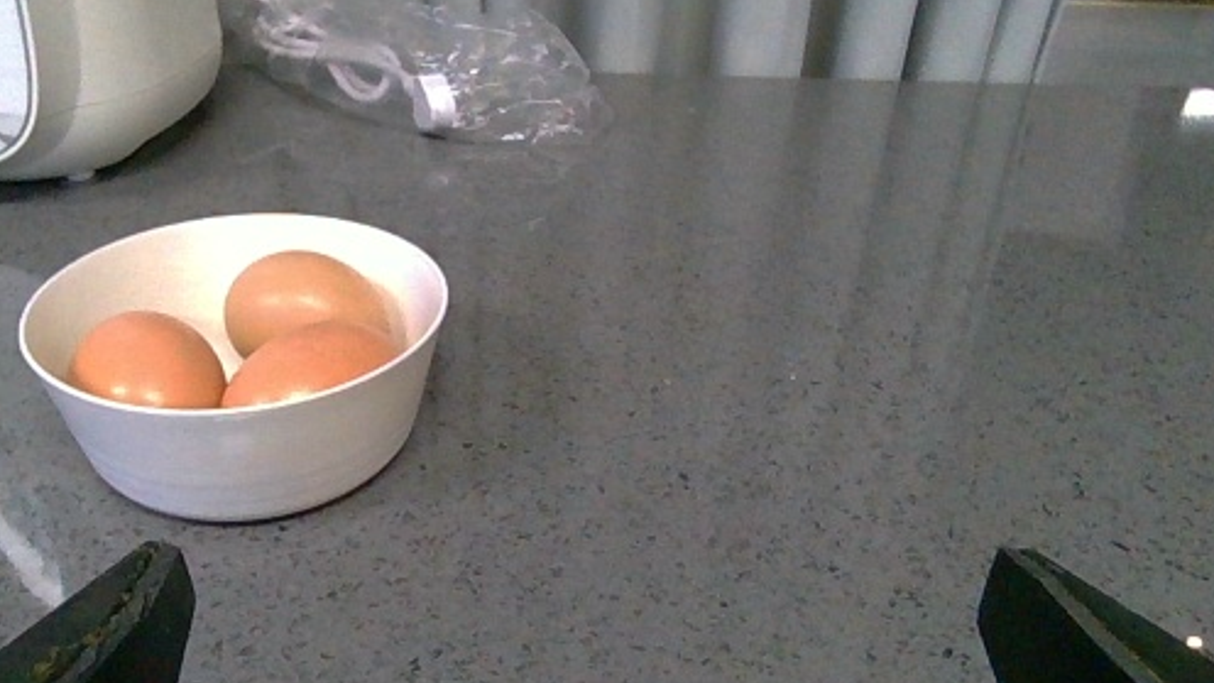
Is the white bowl at x=277, y=459 narrow enough to go between the gripper's fingers at their full opening of 3 inches? Reply YES or NO.
NO
Would moving the white bowl at x=277, y=459 left or right bring it to the horizontal centre of the image?
right
